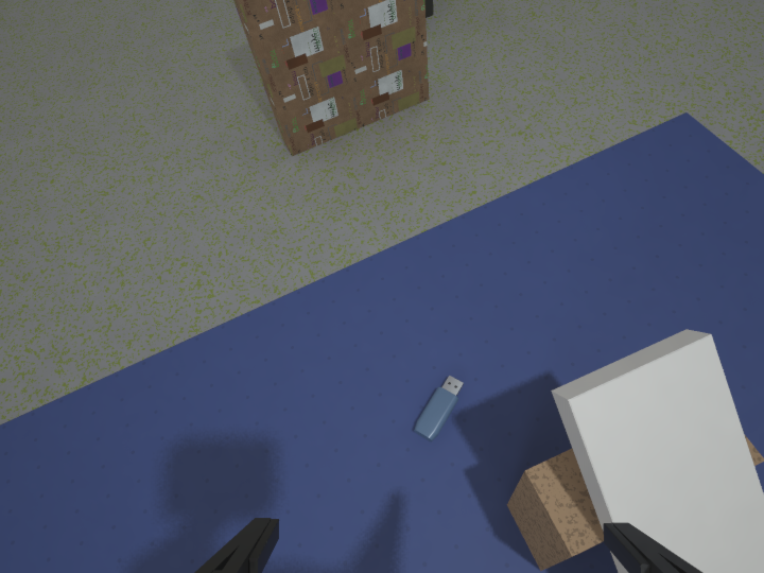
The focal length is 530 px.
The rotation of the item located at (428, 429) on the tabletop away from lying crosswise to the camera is 57°.
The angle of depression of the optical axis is 58°.
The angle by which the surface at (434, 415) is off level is 0°.
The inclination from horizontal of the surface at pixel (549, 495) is 0°.
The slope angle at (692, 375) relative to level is 38°.
